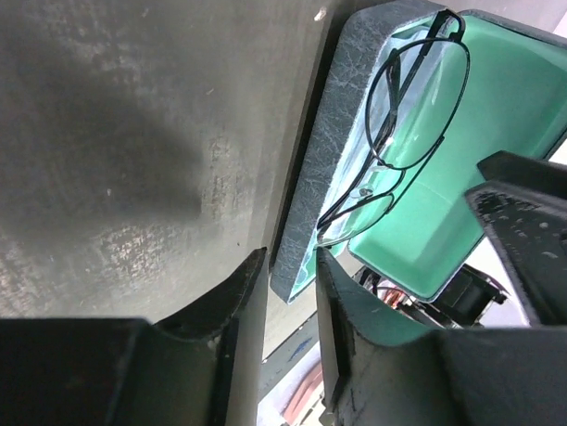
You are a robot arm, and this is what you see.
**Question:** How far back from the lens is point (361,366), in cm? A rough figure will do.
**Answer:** Around 5 cm

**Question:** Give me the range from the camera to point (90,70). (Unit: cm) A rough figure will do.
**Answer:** Around 7 cm

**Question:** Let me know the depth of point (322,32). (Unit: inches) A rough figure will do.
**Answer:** Around 5 in

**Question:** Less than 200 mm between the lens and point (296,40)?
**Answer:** Yep

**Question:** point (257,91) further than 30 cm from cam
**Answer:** Nope

